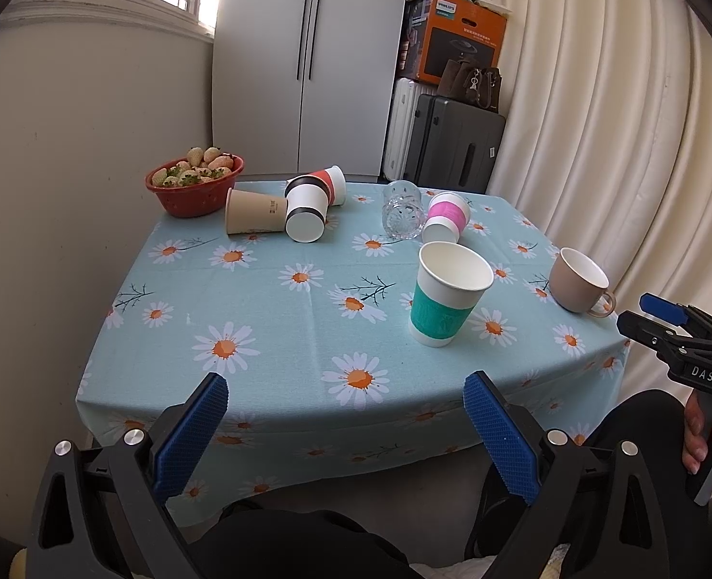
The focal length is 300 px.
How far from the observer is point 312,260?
397 mm

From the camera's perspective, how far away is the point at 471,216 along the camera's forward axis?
58.7 centimetres

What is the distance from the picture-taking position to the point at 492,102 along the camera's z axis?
43.83 inches

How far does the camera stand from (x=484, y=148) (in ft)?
4.021

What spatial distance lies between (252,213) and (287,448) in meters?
0.308

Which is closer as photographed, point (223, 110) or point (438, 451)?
point (438, 451)

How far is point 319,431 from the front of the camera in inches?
9.99

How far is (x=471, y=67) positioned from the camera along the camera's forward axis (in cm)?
100.1

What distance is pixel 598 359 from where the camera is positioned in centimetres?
34.2

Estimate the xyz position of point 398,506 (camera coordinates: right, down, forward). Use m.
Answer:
(0.092, 0.454, 0.499)

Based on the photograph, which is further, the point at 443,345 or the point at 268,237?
the point at 268,237

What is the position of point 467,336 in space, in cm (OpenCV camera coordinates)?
(13.0, 5.4, 32.6)

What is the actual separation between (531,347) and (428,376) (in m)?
0.157

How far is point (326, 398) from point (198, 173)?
15.11 inches

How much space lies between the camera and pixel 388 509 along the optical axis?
0.493 meters

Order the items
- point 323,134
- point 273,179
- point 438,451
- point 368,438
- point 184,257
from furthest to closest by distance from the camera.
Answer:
1. point 273,179
2. point 323,134
3. point 438,451
4. point 184,257
5. point 368,438

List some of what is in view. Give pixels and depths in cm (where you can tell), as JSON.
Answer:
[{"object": "red-banded cup", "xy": [330, 183], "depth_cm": 47.9}, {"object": "pink-sleeved cup", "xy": [446, 218], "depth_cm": 42.6}, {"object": "clear glass", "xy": [402, 210]}, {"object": "beige mug", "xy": [580, 280], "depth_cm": 34.3}, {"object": "black-banded cup", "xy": [306, 210], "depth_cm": 39.3}, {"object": "green-sleeved paper cup", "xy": [448, 292], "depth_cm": 25.0}]

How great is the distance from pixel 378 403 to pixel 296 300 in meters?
0.152
